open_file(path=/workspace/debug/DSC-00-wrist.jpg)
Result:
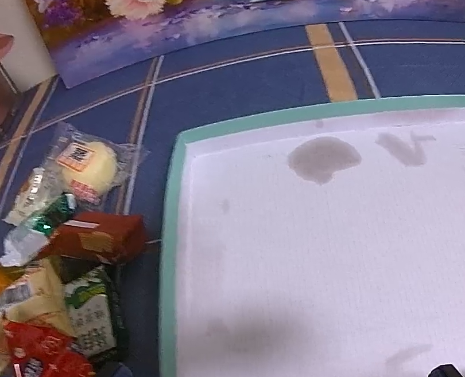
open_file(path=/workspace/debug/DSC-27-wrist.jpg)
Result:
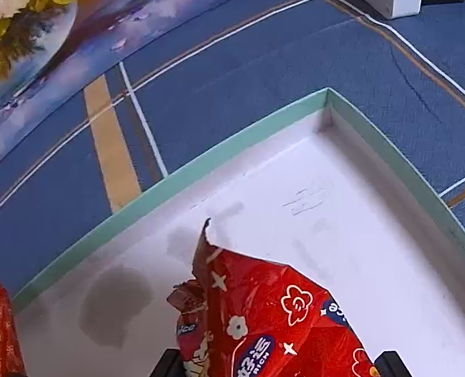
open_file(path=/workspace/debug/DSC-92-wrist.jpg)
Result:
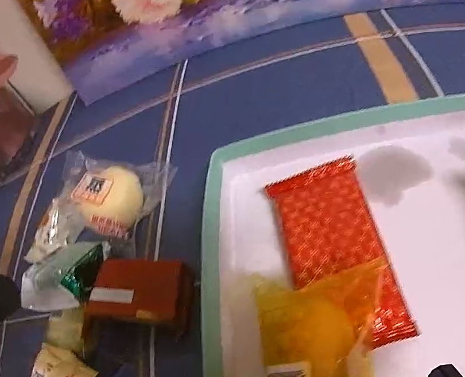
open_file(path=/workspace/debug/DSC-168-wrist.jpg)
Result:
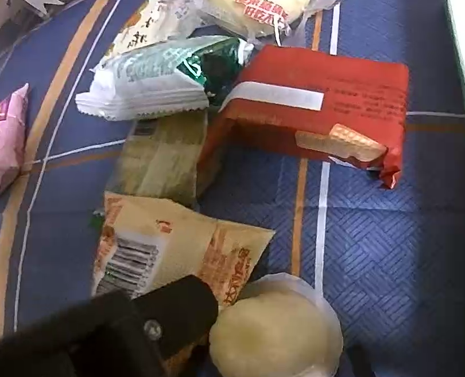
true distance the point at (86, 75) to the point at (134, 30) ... 0.06 m
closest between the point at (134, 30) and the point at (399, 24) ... the point at (399, 24)
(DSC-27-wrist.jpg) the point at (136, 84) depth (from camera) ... 0.30 m
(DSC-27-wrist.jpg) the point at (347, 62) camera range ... 0.23 m
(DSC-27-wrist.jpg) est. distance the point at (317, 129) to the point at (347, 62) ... 0.07 m
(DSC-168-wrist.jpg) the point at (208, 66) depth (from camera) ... 0.14 m
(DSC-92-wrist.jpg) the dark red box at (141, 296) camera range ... 0.20 m
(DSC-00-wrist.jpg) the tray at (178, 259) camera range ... 0.24 m
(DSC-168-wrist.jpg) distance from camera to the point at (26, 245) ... 0.21 m
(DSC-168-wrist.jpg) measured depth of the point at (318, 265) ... 0.12 m
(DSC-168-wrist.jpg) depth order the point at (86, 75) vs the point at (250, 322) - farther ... the point at (86, 75)
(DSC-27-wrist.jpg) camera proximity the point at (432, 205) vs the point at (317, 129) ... the point at (432, 205)
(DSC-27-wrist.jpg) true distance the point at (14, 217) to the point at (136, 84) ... 0.16 m
